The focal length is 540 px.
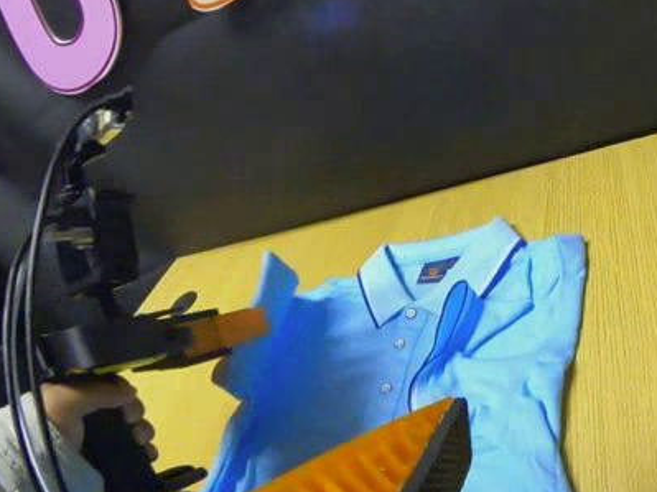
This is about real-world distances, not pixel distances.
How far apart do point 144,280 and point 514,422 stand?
714 millimetres

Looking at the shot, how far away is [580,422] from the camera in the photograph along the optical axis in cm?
28.2

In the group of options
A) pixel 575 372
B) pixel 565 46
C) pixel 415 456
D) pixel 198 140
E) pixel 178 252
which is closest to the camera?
pixel 415 456

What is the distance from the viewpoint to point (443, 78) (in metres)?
0.501

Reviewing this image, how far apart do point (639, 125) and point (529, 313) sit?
0.282m

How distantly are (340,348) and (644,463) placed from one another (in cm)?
28.2

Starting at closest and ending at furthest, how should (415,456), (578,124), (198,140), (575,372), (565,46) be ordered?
(415,456) → (575,372) → (565,46) → (578,124) → (198,140)

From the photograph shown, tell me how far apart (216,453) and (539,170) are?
47.2cm

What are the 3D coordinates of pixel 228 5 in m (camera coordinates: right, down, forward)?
(-0.135, -0.272, 0.513)

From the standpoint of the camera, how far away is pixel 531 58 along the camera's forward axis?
455mm

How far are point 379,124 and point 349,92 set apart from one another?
52 millimetres

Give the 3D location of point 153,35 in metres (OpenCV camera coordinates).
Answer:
(-0.238, -0.255, 0.565)

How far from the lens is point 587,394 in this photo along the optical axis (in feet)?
0.966

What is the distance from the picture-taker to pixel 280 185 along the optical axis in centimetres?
67.2

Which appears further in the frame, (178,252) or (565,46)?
(178,252)

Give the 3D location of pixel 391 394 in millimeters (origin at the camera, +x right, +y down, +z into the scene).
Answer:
(39, 127, 390)

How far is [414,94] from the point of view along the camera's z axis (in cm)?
52.4

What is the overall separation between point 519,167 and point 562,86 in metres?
0.119

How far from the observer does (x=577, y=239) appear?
0.394 metres

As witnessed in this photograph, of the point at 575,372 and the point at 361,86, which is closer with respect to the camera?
the point at 575,372

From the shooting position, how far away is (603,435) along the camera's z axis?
0.265m

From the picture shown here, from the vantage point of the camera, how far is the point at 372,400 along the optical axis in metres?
0.396
